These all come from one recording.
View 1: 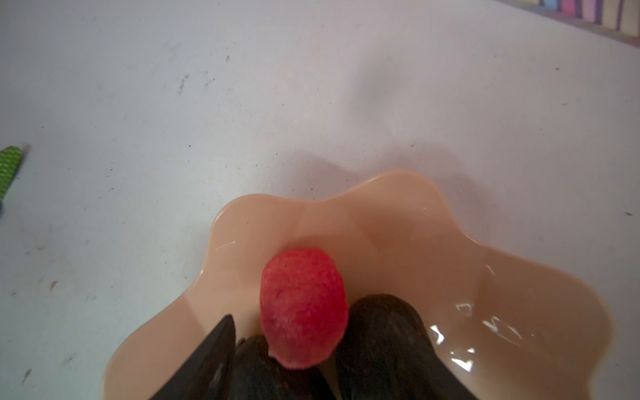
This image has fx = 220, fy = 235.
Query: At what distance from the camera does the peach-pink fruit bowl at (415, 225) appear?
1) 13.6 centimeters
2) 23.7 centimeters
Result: 1)
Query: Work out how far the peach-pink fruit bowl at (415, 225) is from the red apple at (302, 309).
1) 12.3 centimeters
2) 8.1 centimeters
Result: 2)
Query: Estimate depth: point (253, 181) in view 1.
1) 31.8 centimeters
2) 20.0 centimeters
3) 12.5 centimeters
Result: 2)
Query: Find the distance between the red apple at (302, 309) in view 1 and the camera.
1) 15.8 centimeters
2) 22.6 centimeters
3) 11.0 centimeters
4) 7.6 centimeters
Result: 3)
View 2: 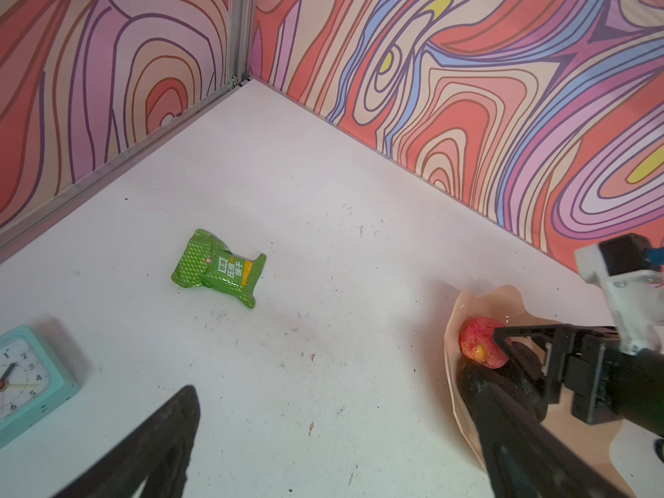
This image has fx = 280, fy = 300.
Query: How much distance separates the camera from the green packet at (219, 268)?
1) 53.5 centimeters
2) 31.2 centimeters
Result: 2)
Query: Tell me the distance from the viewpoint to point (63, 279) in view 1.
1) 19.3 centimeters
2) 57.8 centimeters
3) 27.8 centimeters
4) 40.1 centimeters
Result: 1)
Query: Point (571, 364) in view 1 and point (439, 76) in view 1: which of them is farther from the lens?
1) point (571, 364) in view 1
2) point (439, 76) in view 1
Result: 2)
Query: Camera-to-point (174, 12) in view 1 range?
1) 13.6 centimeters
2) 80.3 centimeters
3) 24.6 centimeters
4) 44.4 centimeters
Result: 3)
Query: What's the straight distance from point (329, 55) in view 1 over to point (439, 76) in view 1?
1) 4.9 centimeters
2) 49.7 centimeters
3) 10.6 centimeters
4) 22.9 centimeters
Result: 3)
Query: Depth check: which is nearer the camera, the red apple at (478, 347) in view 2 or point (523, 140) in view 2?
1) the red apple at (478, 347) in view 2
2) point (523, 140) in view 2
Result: 1)
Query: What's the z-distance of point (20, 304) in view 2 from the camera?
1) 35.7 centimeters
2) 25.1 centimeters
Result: 2)
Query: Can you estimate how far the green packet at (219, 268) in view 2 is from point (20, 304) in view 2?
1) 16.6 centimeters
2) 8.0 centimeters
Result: 1)
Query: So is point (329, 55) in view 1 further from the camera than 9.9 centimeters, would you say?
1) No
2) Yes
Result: 2)
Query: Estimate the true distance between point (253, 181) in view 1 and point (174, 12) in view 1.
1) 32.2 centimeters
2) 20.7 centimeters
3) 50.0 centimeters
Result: 2)
